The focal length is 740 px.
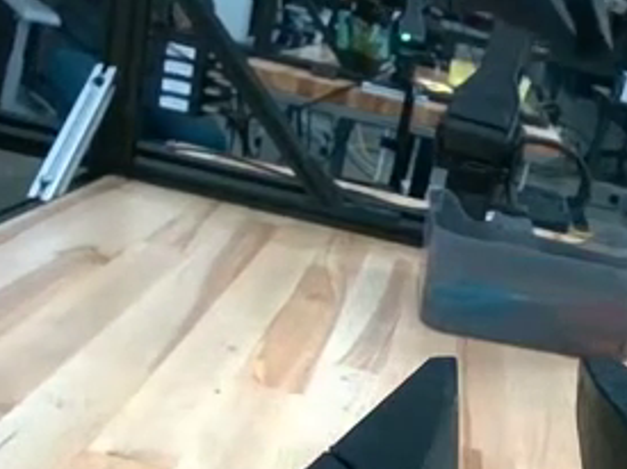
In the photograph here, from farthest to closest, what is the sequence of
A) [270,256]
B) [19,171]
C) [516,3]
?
1. [19,171]
2. [270,256]
3. [516,3]

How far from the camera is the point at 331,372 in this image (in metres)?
0.492

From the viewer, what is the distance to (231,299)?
22.61 inches

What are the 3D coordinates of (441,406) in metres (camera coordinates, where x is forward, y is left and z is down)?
(0.086, -0.015, 0.020)

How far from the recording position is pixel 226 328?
0.528 metres

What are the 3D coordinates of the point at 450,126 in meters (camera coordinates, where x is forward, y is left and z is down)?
(0.690, -0.128, -0.101)

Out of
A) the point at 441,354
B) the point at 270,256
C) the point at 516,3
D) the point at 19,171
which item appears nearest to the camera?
the point at 516,3

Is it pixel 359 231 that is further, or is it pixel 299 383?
pixel 359 231

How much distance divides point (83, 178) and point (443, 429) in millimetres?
749

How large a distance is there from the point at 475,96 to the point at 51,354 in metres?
0.424

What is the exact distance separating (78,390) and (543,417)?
284 mm

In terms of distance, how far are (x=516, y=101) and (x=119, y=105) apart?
1.282ft

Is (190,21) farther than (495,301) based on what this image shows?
Yes

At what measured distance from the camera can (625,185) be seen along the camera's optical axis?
3933 millimetres

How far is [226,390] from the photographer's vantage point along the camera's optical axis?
0.454 meters

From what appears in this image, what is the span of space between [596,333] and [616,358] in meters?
0.031

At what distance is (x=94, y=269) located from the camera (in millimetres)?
591

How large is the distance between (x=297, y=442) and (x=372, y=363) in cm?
11.3

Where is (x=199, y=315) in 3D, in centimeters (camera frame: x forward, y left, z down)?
(54.2, 7.6, 5.7)

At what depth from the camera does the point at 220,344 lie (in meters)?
0.506

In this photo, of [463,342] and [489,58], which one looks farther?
[489,58]

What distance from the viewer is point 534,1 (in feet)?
1.258

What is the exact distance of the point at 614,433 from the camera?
0.280 feet
